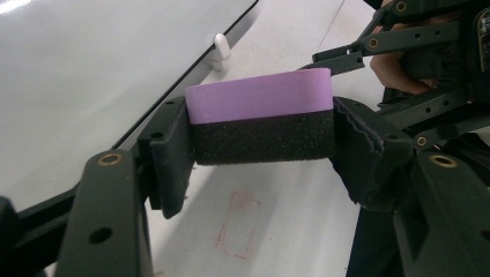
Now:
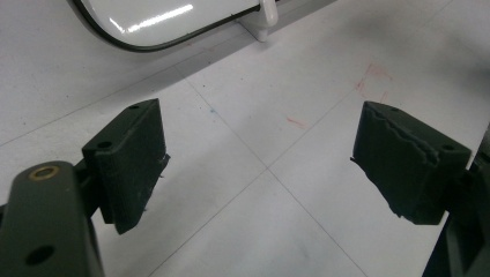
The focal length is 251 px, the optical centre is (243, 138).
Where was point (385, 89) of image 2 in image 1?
[252, 223]
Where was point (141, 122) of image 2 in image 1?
on the gripper
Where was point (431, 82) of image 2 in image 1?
[304, 180]
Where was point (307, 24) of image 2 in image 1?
hidden
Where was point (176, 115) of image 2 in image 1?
out of view
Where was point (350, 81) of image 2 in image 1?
[209, 235]
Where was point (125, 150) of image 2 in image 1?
on the gripper
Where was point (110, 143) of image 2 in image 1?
on the gripper
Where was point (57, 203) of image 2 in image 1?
on the gripper
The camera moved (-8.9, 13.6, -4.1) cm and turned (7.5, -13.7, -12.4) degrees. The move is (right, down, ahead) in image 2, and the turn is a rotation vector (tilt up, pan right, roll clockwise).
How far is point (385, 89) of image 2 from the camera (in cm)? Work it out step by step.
In image 1: (252, 223)
Lens distortion: small
Corrected for the turn = (252, 223) rotated by (-7.5, 13.7, 12.4) degrees = (291, 271)
Shift in y = 271 - 89 = 182 px
Pixels from centre = 271 - 138 = 133 px
Depth = (focal length * move down - pixels from centre * move ahead) / shift = (251 * 13.6 - 133 * (-4.1)) / 182 = (3413.6 - (-545.3)) / 182 = 3958.9 / 182 = 21.8 cm
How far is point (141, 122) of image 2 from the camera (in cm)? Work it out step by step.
In image 1: it moves with the camera, so can't triangulate
Depth by eye ≈ 8.3 cm
